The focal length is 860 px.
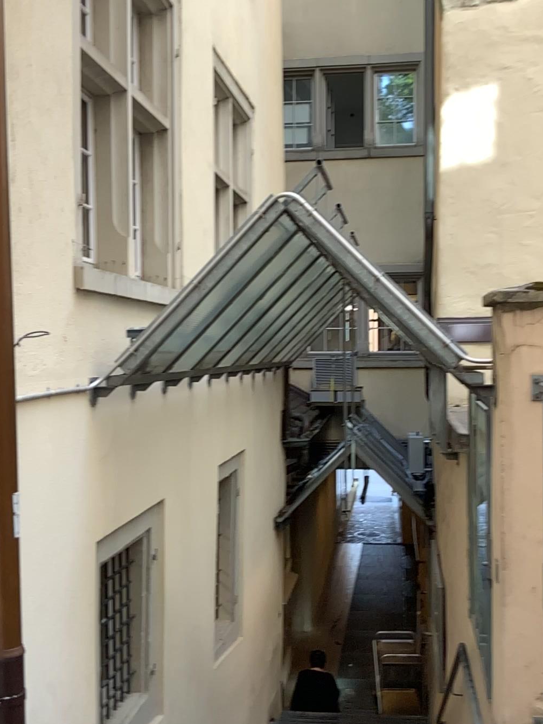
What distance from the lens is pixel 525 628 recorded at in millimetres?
3385

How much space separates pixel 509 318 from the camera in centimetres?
337

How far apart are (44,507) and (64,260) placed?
1046 mm

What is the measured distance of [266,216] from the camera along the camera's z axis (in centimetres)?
395

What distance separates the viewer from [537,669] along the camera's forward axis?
337cm

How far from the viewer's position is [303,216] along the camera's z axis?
3.87 meters

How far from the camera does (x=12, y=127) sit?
313 centimetres

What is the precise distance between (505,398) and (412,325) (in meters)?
0.70

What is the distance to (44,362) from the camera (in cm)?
351

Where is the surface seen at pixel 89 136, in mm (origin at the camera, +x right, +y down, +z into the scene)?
(-860, -1067, 4108)

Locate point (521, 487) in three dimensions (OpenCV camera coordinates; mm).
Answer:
(984, 494, 3346)

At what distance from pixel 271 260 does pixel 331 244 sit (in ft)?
2.13

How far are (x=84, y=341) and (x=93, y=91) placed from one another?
4.09 feet

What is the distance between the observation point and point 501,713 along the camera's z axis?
11.2 ft

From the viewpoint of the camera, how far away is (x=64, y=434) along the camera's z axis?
3719 millimetres

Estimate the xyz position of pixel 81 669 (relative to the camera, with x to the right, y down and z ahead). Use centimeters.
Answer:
(-85, 137, 385)
